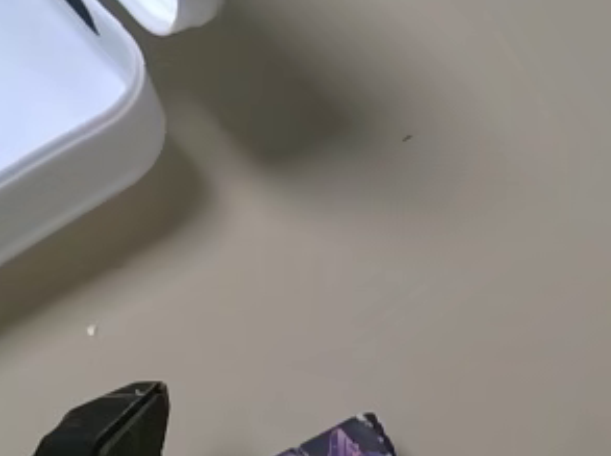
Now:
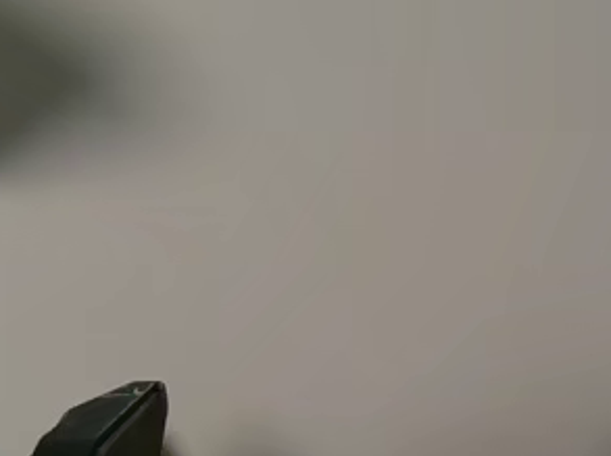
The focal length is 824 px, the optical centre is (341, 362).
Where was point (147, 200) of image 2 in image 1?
[427, 231]
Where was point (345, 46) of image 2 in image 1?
out of view
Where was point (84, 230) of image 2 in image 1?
[358, 245]
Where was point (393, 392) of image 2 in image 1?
out of view
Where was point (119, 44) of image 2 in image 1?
[426, 83]
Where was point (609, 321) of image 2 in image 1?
out of view
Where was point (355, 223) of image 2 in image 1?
out of view
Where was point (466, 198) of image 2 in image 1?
out of view
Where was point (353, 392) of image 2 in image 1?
out of view
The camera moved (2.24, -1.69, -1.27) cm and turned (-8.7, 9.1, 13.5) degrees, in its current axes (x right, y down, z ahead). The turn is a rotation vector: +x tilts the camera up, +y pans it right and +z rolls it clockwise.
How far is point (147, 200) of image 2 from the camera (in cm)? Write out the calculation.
In image 1: (427, 231)
Lens distortion: small
With the camera's turn undone = (427, 231) rotated by (8.7, -9.1, -13.5) degrees = (248, 98)
Parallax in y = 98 - 200 = -102 px
Pixels from centre = 98 - 362 = -264 px
Depth = (focal length · move down - pixels from centre · move ahead) / parallax = (824 · (-1.69) - (-264) · (-1.27)) / (-102) = (-1392.56 - 335.28) / (-102) = -1727.84 / (-102) = 16.9 cm
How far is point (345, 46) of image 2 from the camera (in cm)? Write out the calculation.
In image 1: out of view, so can't triangulate
Depth by eye ≈ 18.2 cm
